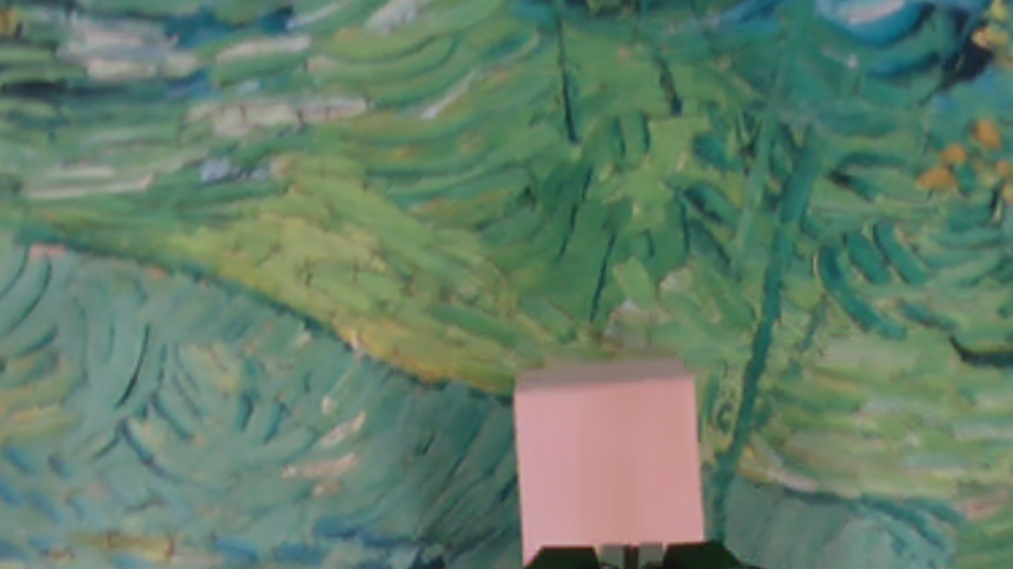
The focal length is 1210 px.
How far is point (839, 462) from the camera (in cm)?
45.9
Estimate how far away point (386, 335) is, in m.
0.45
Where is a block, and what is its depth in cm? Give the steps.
Pixel: (610, 454)
Opposite edges: (517, 463), (697, 451)
Apparent size = √((697 − 517)² + (463 − 451)²) = 180 px
True size ≈ 5.9 cm
Depth = focal length × true size ÷ apparent size = 1210 × 5.9 ÷ 180 = 39.7 cm
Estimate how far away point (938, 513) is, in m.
0.46
